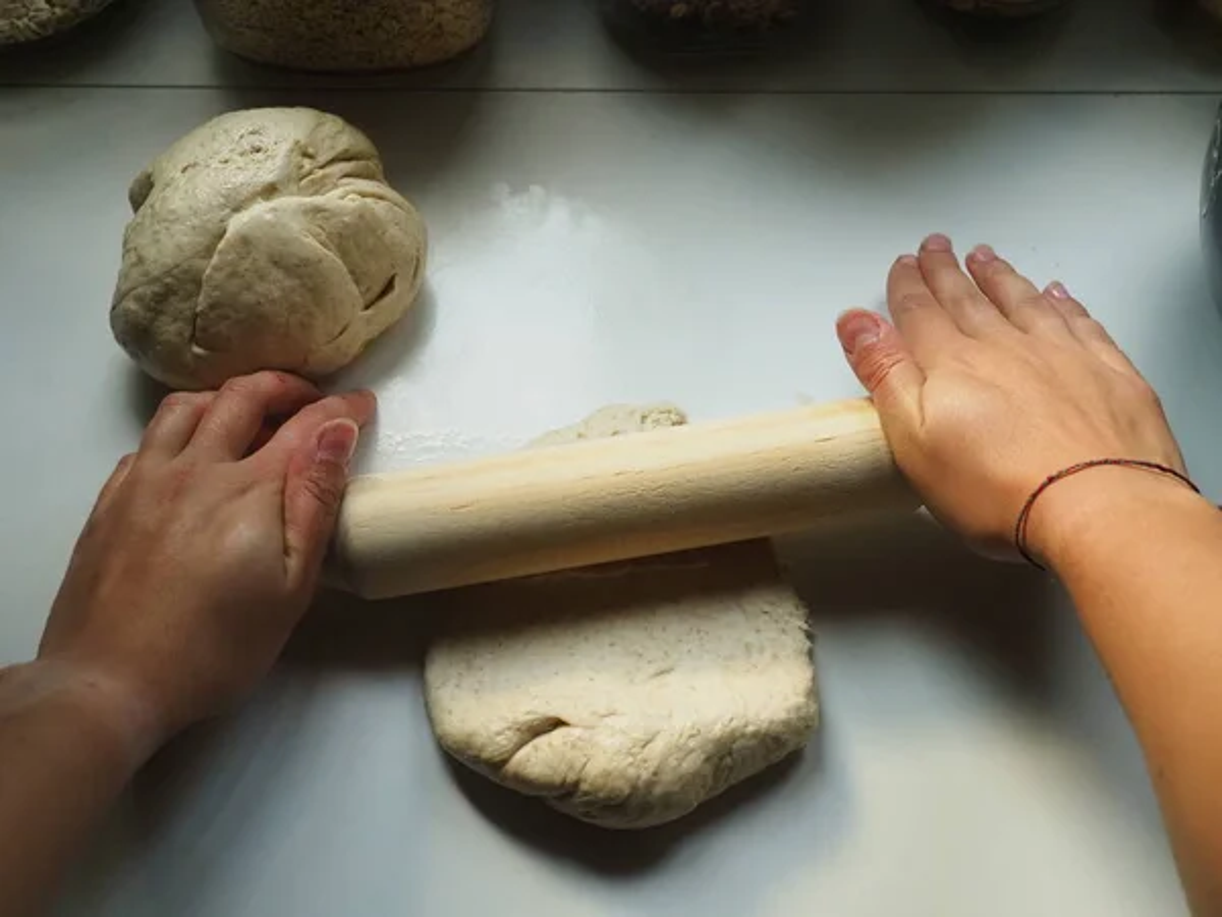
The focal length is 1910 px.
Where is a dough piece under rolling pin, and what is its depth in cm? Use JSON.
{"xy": [628, 675], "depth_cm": 75.5}
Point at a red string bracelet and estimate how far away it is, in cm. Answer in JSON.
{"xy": [1074, 471], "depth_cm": 72.2}
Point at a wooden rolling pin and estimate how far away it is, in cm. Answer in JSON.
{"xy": [612, 498], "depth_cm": 75.1}
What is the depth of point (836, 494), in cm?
76.6
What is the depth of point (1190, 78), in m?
0.977
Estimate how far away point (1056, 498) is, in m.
0.714
